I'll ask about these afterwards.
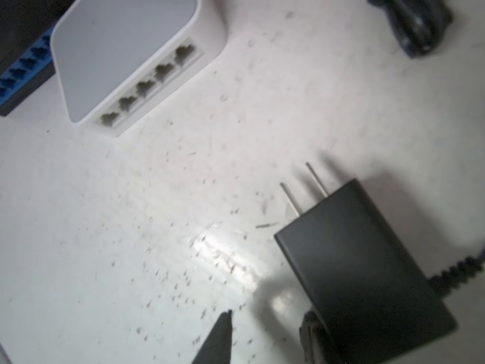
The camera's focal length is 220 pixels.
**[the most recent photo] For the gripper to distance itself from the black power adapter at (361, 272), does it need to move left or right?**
left

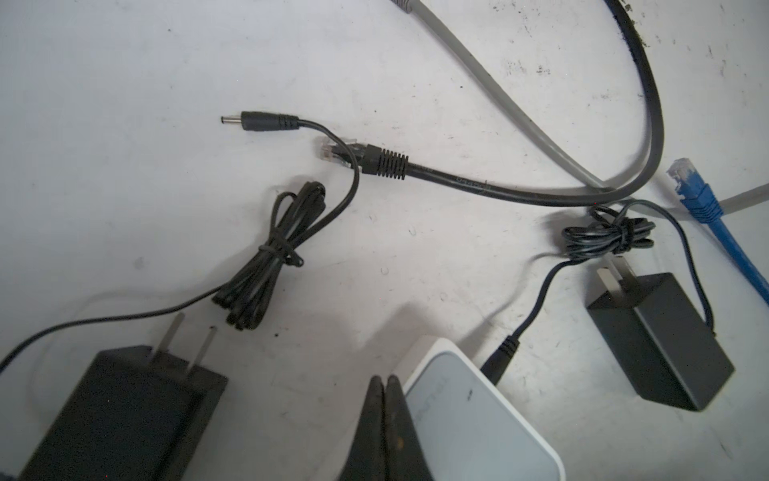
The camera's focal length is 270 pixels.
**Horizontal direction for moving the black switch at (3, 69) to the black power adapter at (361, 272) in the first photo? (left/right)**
right

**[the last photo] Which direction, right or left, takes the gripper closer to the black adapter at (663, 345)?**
right

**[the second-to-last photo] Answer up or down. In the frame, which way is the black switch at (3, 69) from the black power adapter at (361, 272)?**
up

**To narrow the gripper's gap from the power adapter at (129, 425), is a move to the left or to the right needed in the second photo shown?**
left

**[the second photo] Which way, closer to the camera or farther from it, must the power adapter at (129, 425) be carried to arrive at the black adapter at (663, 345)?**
farther

